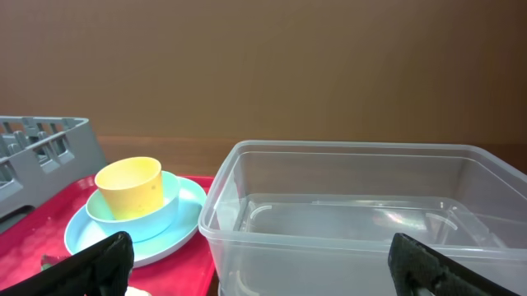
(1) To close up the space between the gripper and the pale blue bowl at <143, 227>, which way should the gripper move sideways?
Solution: left
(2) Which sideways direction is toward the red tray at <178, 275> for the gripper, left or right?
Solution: left
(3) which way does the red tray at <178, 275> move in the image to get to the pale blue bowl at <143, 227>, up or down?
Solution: up
